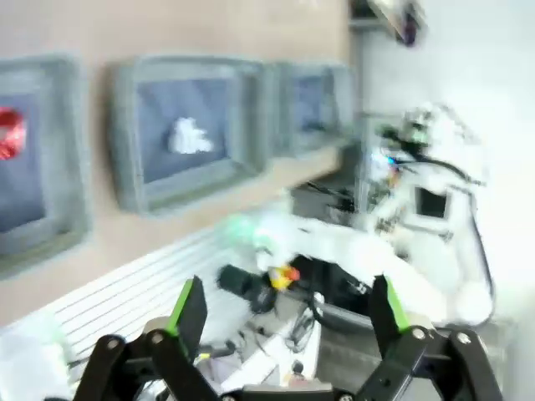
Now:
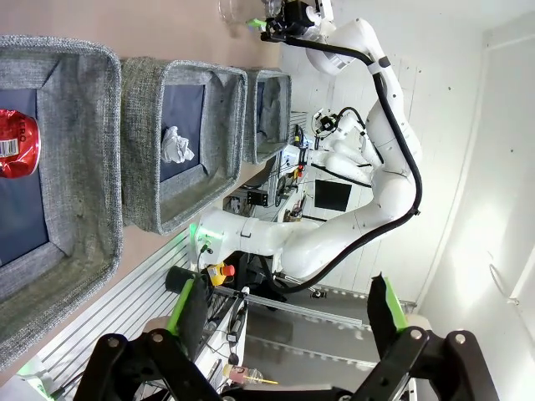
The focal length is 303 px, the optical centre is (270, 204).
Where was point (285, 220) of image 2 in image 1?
[378, 228]
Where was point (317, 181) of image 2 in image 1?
[416, 188]
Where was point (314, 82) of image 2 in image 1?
[410, 83]
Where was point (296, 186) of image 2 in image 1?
[388, 191]
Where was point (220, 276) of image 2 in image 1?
[282, 280]
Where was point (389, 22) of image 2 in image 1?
[477, 15]
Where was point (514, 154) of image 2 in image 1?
out of view
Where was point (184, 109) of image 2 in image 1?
[200, 102]
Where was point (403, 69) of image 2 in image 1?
[498, 66]
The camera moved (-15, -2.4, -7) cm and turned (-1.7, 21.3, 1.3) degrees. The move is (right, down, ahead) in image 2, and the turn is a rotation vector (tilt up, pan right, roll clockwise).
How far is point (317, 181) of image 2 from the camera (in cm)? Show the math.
In image 1: (416, 188)
Lens distortion: too large to triangulate
Depth by eye ≈ 296.5 cm
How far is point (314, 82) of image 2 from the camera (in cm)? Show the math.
In image 1: (410, 83)
Lens distortion: too large to triangulate
Depth by eye ≈ 322.5 cm
